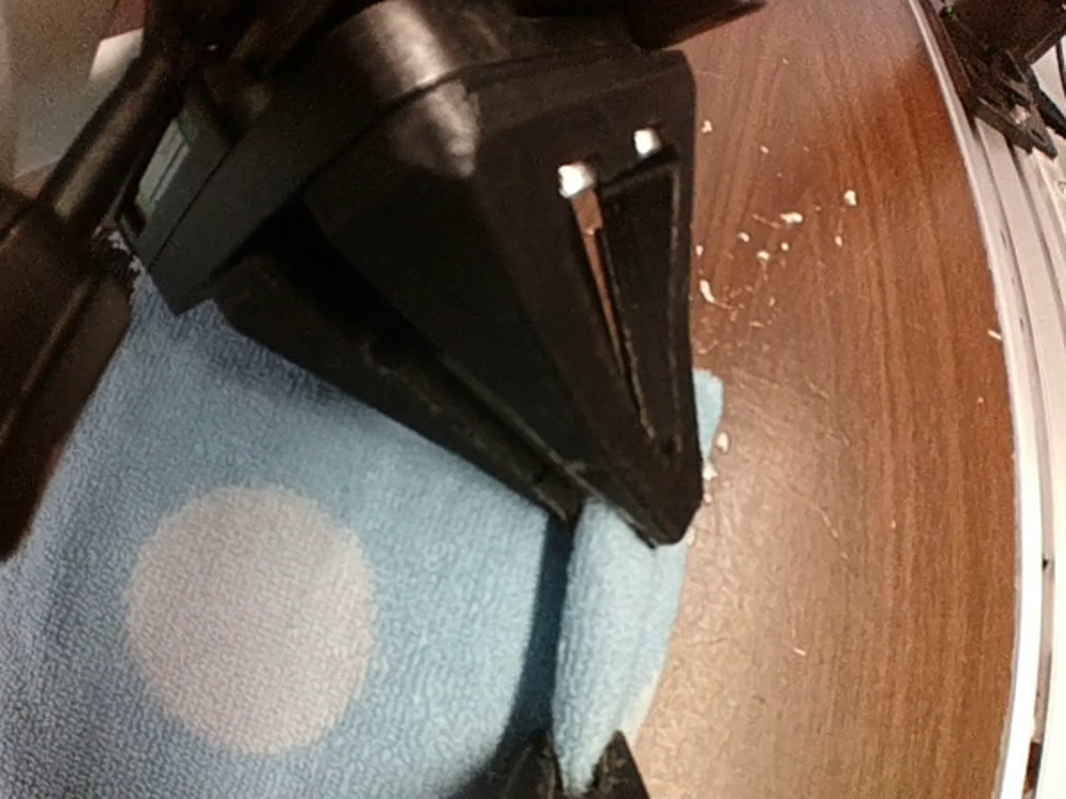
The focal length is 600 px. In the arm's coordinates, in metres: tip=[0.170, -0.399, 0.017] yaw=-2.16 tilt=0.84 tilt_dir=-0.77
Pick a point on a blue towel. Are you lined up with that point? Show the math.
Blue towel: pixel (280, 633)
Where the gripper would land if it went straight down: (575, 759)
Gap right in the image ~ -0.050 m
Gap up in the image ~ 0.019 m
Image right, in the arm's axes = (cos(yaw), sin(yaw)) = (cos(-2.16), sin(-2.16)) = (-0.556, -0.831)
Image up, in the arm's axes = (-sin(yaw), cos(yaw)) = (0.831, -0.556)
Move = gap right * image right + gap up * image up = -0.050 * (-0.556, -0.831) + 0.019 * (0.831, -0.556) = (0.044, 0.031) m
New position = tip + move = (0.170, -0.399) + (0.044, 0.031) = (0.214, -0.368) m
Length of the move = sqrt(0.044**2 + 0.031**2) = 0.054 m
Lined up (within 0.02 m)? 0.054 >= 0.02, so no
